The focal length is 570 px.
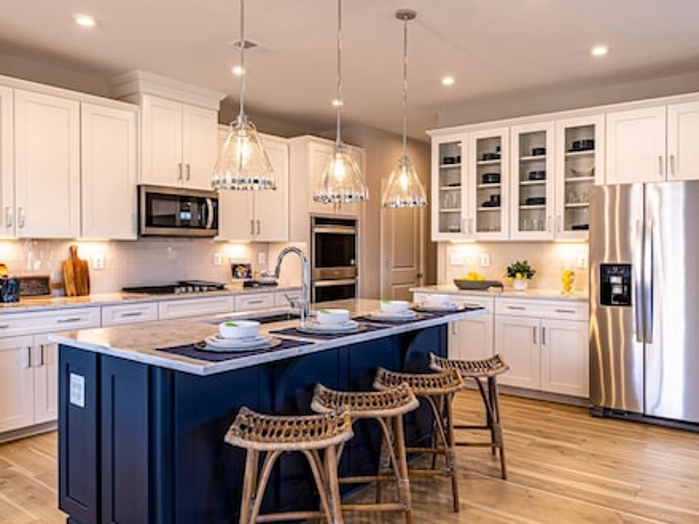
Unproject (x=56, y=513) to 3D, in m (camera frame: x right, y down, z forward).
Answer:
(-1.41, 1.21, 2.84)

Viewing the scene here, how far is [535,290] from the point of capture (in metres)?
5.24

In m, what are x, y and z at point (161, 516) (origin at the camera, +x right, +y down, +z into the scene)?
(-0.69, 0.94, 2.16)

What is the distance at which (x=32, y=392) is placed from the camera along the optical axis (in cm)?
390

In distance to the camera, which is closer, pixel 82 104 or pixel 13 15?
pixel 13 15

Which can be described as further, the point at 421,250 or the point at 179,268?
the point at 421,250

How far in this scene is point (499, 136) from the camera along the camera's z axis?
5263 mm

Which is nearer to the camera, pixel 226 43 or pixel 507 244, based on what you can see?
pixel 226 43

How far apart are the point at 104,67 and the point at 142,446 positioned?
11.4 feet

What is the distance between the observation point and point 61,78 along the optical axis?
464 centimetres

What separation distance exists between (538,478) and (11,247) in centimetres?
397

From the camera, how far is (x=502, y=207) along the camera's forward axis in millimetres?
5286

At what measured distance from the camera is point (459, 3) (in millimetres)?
3268

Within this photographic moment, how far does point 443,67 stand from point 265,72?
1428 mm

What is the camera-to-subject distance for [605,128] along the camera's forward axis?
4678 mm

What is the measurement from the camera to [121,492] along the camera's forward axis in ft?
7.55

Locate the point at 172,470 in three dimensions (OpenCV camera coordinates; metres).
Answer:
(-0.66, 0.78, 2.18)

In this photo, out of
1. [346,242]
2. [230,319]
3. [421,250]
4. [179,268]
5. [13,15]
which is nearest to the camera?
[230,319]

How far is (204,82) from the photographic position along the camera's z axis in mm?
4893

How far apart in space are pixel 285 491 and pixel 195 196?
307cm

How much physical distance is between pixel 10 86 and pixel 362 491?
353 cm

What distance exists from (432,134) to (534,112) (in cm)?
99

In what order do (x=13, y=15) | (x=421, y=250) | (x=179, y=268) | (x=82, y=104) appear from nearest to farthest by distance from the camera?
1. (x=13, y=15)
2. (x=82, y=104)
3. (x=179, y=268)
4. (x=421, y=250)
